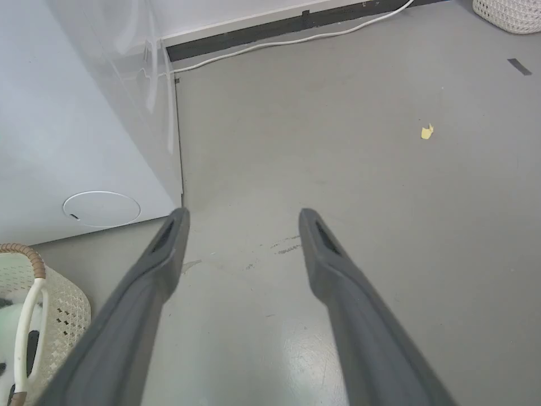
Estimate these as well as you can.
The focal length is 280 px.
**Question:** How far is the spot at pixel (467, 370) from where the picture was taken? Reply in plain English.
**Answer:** Approximately 377 millimeters.

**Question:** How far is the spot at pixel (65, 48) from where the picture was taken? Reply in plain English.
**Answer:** Approximately 208 millimeters.

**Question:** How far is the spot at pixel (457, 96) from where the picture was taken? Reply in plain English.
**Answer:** Approximately 629 millimeters.

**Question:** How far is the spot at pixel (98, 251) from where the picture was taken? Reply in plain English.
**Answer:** Approximately 468 millimeters.

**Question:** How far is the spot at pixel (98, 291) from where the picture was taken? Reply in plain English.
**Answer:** Approximately 430 millimeters.

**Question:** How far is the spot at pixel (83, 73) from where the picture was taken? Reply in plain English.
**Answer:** Approximately 229 millimeters.

